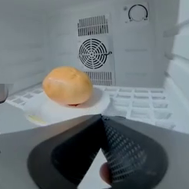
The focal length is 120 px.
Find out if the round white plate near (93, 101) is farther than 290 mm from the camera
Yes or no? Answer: no
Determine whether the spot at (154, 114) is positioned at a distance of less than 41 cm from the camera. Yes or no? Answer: yes
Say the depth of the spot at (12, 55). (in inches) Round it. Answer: Looks like 10 in.
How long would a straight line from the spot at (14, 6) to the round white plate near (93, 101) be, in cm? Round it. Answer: Looks like 29 cm.
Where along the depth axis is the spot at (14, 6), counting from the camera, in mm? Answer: Maybe 196 mm.
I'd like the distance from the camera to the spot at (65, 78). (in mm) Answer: 179 mm, roughly.
